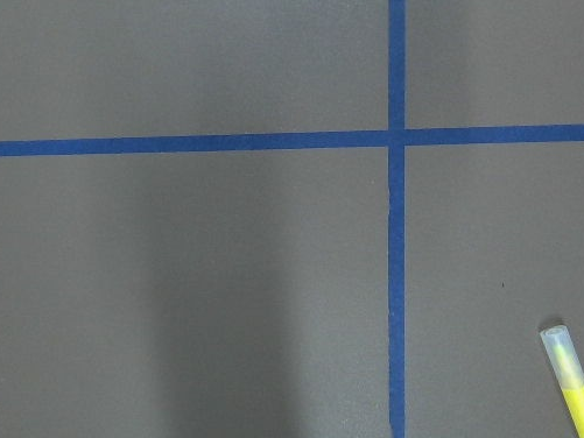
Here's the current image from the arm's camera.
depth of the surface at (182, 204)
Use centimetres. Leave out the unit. 34.8
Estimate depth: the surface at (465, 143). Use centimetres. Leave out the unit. 33.3
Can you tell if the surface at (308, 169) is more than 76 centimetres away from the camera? No
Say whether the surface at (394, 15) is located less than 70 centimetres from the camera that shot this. Yes
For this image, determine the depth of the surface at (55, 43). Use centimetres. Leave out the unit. 34.9
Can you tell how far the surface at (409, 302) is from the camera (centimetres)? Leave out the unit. 34.0
